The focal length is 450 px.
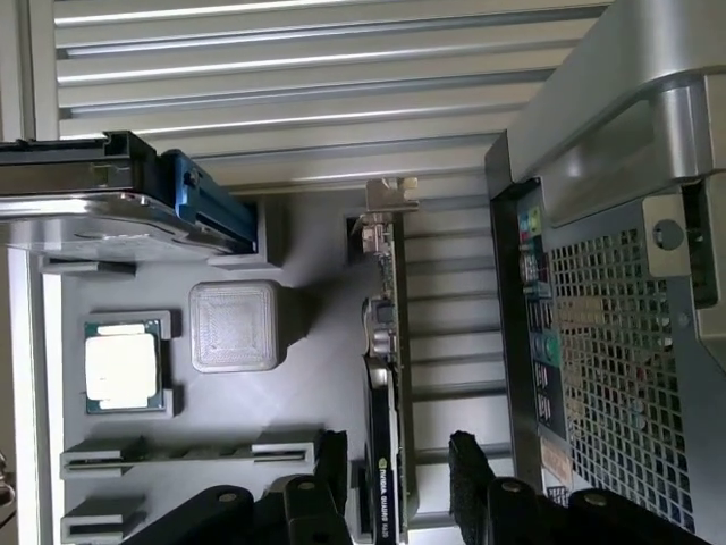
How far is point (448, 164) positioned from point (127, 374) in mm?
237

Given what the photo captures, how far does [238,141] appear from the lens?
29.4cm

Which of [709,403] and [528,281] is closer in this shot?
[709,403]

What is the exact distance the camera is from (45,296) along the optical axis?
28.6 centimetres

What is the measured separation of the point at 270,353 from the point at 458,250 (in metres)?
0.176

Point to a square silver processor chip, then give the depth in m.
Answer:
(120, 366), 0.265 m

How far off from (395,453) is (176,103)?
258 millimetres

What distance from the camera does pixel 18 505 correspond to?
0.277m

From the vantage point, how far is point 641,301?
155 mm

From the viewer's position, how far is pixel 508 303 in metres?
0.268

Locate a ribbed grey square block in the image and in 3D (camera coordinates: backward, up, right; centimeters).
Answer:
[235, 325], at (-14.1, -1.5, -4.0)

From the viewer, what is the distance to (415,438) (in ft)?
0.928

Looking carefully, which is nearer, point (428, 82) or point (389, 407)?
point (389, 407)

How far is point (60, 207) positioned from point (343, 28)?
0.755ft

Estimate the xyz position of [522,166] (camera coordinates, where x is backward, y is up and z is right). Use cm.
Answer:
(-22.0, 5.5, 7.9)

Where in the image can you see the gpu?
[385, 376]

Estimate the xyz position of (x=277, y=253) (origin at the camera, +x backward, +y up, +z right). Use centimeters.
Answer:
(-26.8, 1.4, -5.1)

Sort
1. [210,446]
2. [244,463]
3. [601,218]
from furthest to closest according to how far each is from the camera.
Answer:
[210,446]
[244,463]
[601,218]

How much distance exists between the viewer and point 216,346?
0.141 m

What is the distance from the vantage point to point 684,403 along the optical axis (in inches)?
5.33

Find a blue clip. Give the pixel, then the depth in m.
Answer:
(208, 200), 0.179 m
